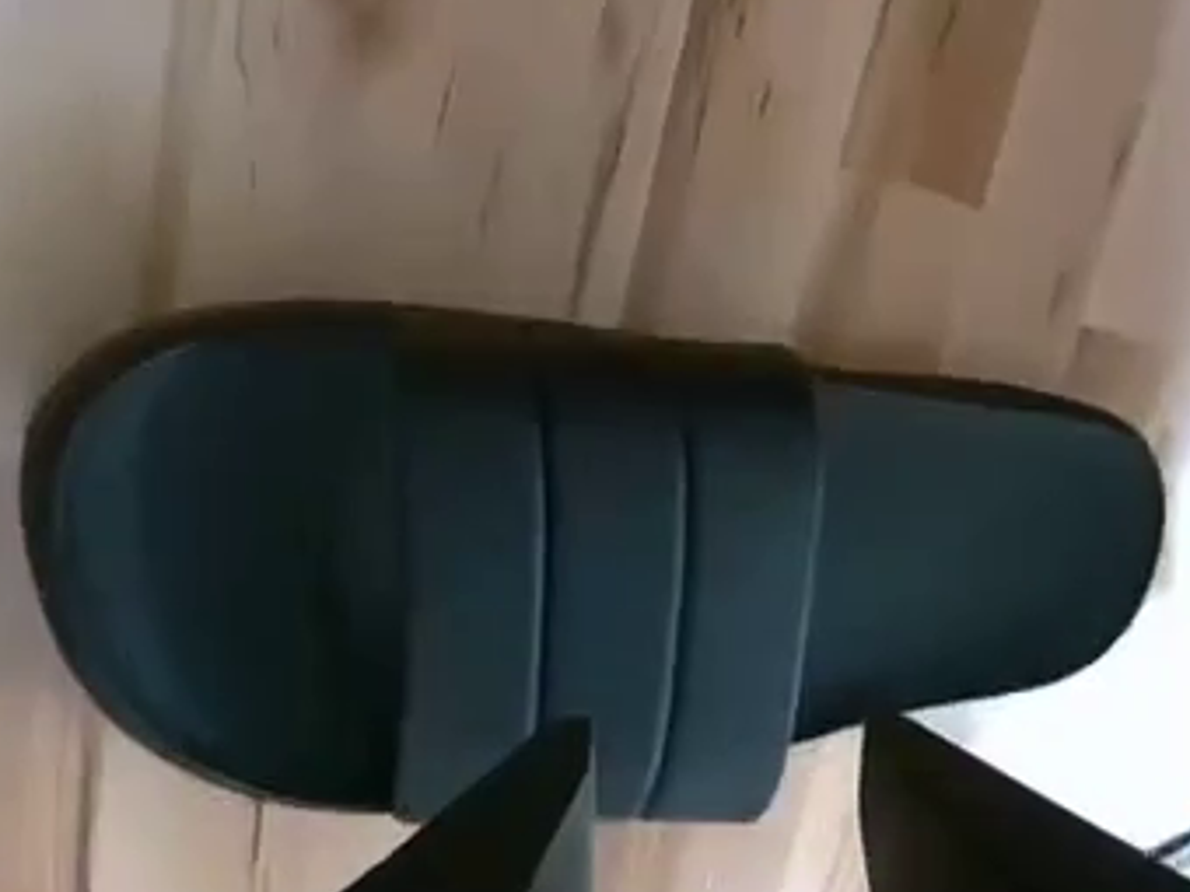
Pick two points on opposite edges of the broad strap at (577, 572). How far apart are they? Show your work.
Actual size ≈ 7.2 cm
Edge pixels: (411, 570), (810, 577)
Size in the image = √((810 − 411)² + (577 − 570)²) = 399 px
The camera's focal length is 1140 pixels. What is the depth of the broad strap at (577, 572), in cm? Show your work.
Distance = focal length × actual size / size in the image = 1140 × 7.2 / 399 = 20.6 cm
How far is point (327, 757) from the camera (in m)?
0.216
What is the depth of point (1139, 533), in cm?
28.7
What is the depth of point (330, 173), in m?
0.209
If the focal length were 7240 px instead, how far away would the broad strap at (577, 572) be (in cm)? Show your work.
Distance = focal length × actual size / size in the image = 7240 × 7.2 / 399 = 130.6 cm
